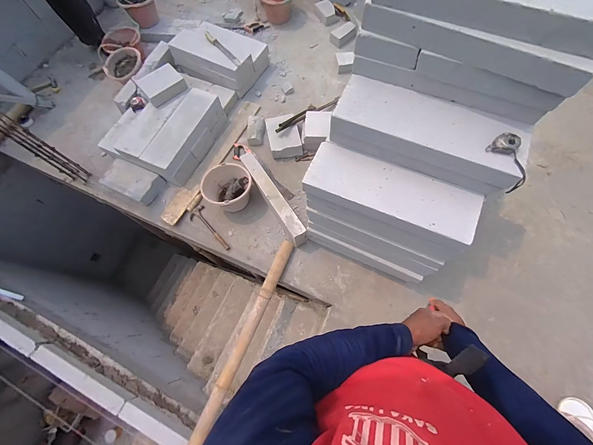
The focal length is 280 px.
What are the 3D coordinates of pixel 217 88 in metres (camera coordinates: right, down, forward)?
(-0.533, -0.906, 1.866)

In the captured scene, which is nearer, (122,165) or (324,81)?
(122,165)

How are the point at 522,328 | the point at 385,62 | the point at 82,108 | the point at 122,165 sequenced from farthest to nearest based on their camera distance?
the point at 82,108
the point at 122,165
the point at 522,328
the point at 385,62

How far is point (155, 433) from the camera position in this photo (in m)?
1.321

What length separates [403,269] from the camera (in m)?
1.259

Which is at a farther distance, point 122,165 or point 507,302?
point 122,165

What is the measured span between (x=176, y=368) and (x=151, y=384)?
0.323m

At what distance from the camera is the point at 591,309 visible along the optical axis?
4.397ft

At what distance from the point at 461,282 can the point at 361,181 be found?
89.9 centimetres

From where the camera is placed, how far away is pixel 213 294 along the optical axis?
2373mm

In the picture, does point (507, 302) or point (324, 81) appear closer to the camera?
point (507, 302)

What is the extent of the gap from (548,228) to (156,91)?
2306 mm

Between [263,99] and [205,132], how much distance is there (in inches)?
18.84

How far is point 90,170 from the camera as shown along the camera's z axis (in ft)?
5.692

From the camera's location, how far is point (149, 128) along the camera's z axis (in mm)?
1616

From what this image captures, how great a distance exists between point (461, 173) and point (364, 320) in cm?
87.4

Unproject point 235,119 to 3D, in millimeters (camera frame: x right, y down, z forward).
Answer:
(-403, -682, 1817)

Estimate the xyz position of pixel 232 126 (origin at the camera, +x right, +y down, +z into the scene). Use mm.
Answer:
(-418, -628, 1806)

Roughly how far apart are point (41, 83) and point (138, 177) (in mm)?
1204

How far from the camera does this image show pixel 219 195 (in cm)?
165.1

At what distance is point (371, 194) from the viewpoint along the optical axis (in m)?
0.952

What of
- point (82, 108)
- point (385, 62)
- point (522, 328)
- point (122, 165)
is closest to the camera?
point (385, 62)

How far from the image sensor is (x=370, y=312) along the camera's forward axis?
1430 millimetres
